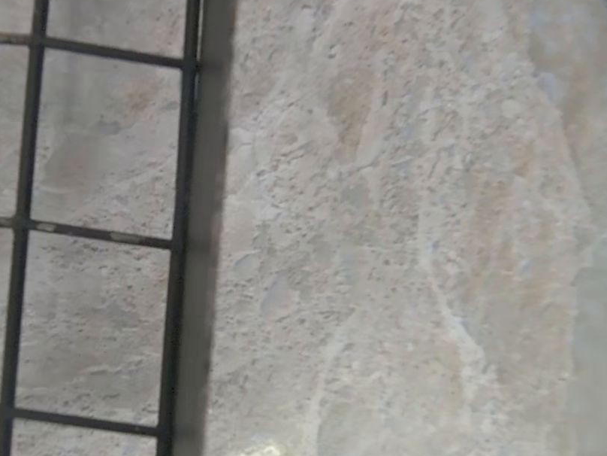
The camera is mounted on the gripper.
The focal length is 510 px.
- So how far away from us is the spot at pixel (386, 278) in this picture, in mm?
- Roughly 149 millimeters
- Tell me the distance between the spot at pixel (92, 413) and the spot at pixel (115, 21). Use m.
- Roughly 0.096 meters
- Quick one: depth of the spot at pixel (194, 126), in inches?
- Roughly 5.3 inches
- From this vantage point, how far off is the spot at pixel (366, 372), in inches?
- Roughly 5.7 inches
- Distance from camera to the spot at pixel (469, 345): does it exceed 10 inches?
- No
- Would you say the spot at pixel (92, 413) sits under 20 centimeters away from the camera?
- Yes
